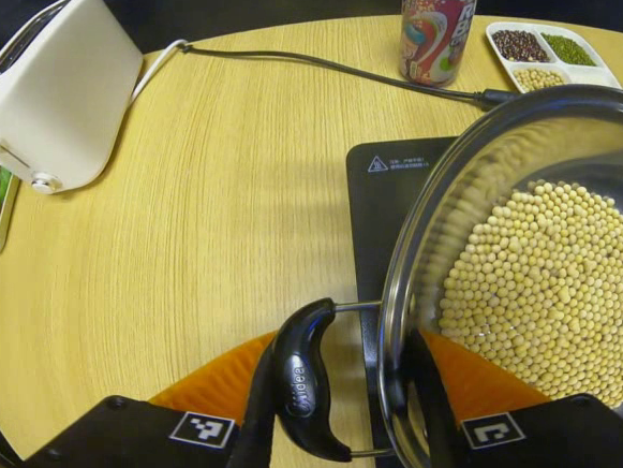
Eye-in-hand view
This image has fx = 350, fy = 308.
How distant is the surface at (154, 328) from the wide steel pot seen at (576, 274)? Tell me briefly.
Answer: 30.5 centimetres
Work out how far the round wooden table seen at (190, 231) is from the camera's viewpoint. Tell me briefly.
Answer: Maybe 27.8 centimetres.
farther from camera: the black induction cooktop seen at (391, 199) or the surface at (542, 250)? Answer in a sentence.
Answer: The farther one is the black induction cooktop seen at (391, 199).
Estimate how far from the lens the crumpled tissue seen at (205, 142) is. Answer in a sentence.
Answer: I can't answer that: there isn't a crumpled tissue in the photo.
